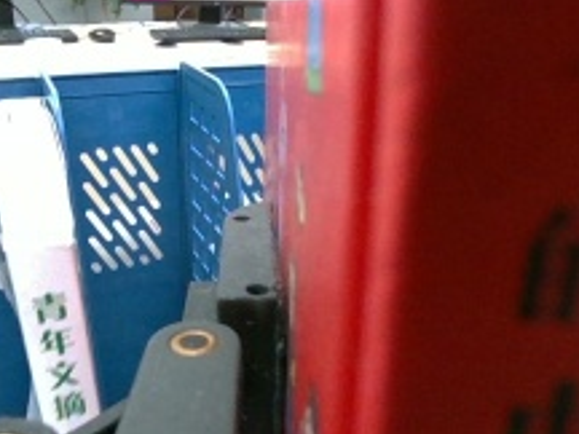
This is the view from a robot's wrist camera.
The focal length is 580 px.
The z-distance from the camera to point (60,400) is 0.169 m.
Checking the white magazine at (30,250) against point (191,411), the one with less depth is point (191,411).
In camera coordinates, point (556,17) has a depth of 0.036 m.
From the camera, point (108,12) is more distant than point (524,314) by 3.353 m.
